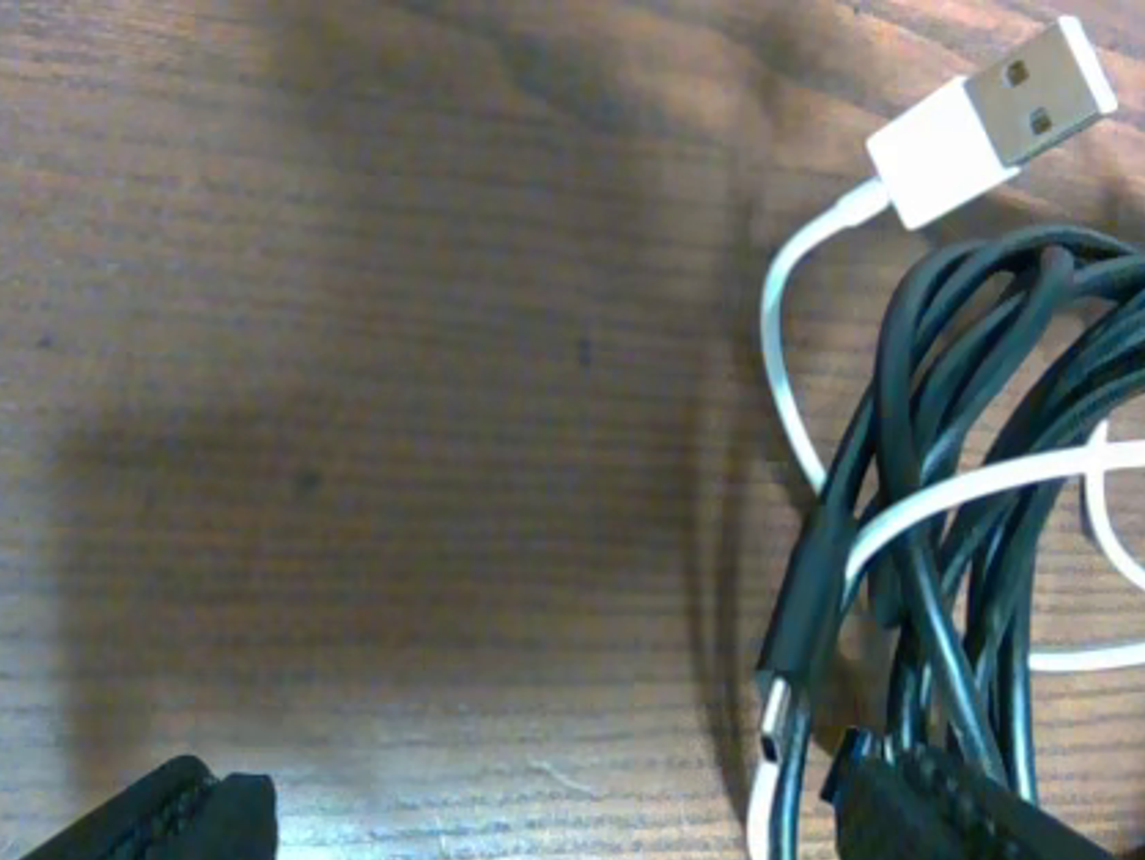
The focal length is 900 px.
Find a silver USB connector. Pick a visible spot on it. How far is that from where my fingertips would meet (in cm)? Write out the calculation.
Where the fingertips would meet: at (544, 810), depth ≈ 9.5 cm
Silver USB connector: at (1044, 94), depth ≈ 10.3 cm
Forward = object depth - fingertip depth = 10.3 - 9.5 = 0.8 cm
Right of the fingertips ≈ 5.8 cm
Down from the fingertips ≈ -8.0 cm
Straight-line distance = √(forward² + right² + down²) = √(0.8² + 5.8² + (-8.0)²) = 9.9 cm
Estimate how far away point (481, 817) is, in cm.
13.6
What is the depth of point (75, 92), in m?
0.123
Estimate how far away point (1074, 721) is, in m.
0.168
